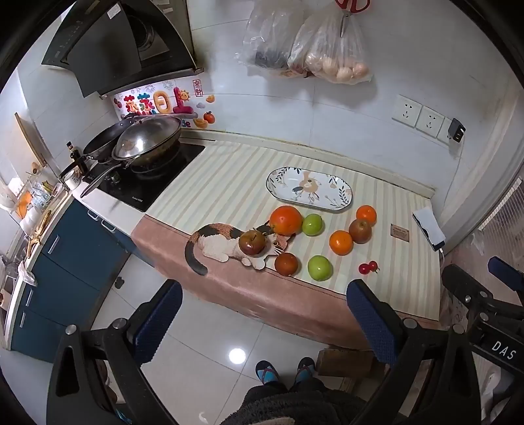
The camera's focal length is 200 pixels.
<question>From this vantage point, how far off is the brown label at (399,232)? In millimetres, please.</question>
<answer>546 mm</answer>
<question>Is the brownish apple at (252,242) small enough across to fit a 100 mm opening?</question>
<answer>yes</answer>
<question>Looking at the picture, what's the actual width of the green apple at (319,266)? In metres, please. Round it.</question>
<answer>0.06 m</answer>
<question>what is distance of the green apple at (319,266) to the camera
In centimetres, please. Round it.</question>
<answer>45 cm</answer>
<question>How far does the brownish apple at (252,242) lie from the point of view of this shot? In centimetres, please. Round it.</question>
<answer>49 cm</answer>
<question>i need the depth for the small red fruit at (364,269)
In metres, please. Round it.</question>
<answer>0.47 m</answer>
